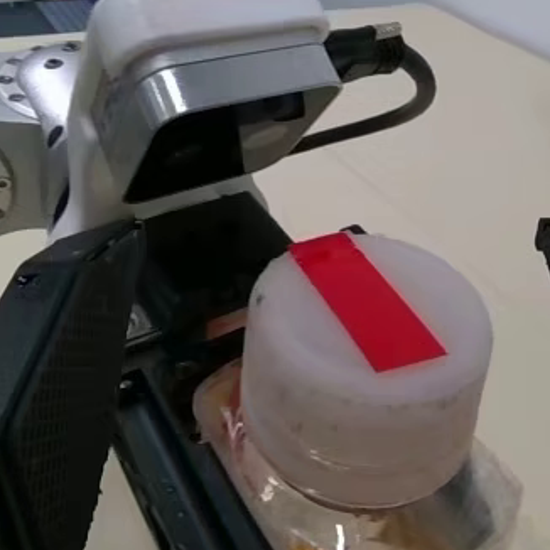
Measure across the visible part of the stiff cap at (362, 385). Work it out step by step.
Actual size ≈ 4.4 cm
Edge pixels: (347, 506), (382, 237)
Apparent size = √((382 - 347)² + (506 - 237)²) = 271 px
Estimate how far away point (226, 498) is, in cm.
11.1
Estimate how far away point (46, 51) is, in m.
0.208
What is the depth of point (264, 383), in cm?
9.7
